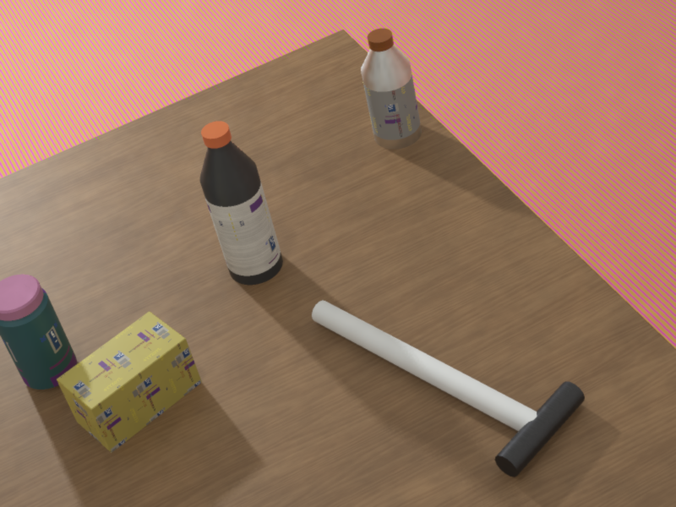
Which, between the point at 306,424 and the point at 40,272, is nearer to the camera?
the point at 306,424

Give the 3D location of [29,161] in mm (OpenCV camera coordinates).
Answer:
(-674, -200, 2872)

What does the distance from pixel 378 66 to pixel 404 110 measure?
6.9 centimetres

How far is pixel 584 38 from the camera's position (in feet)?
9.322

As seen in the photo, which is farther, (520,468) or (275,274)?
(275,274)

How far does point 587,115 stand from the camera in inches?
104.23

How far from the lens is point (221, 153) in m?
1.400

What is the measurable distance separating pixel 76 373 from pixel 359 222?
1.279ft

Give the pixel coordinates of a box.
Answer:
(130, 380)

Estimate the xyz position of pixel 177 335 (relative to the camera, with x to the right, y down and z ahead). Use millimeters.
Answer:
(-167, 85, 1367)

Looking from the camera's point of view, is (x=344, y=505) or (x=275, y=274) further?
(x=275, y=274)

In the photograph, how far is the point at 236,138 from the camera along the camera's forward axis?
1718mm

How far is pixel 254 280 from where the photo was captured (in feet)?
4.926

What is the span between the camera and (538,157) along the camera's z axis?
8.460ft

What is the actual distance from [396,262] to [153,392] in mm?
318

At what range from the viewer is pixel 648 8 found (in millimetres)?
2879

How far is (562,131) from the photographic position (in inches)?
103.33

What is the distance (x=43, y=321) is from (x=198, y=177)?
35.8 centimetres
